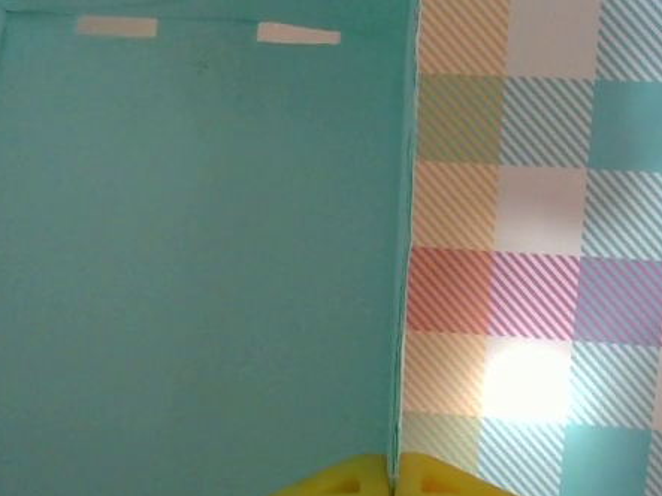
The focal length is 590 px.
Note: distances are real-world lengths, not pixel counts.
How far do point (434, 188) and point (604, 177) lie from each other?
0.170 metres

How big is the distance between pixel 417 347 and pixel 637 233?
0.251 metres

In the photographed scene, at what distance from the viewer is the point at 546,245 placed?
0.580 metres

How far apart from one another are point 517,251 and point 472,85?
0.568 ft

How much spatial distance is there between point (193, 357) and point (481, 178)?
20.09 inches

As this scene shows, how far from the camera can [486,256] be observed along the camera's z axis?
59.1cm

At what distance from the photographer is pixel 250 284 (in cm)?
12.1

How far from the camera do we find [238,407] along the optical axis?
11.5cm

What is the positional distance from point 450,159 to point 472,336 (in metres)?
0.185

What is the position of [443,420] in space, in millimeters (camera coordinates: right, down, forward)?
(119, 183, 610)

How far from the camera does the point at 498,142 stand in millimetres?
582

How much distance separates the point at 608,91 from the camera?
0.561 m

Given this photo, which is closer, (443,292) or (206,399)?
(206,399)

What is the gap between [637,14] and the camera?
0.553m

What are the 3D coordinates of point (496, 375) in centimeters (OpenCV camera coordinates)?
(17.3, 13.3, 59.7)

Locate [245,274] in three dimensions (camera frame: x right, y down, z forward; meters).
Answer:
(-0.017, 0.005, 0.121)

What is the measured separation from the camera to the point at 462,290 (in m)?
0.597

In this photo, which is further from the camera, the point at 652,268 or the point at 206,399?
the point at 652,268

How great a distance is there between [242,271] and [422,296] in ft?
1.635

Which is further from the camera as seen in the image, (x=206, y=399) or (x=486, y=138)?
(x=486, y=138)

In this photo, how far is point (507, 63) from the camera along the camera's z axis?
22.68 inches
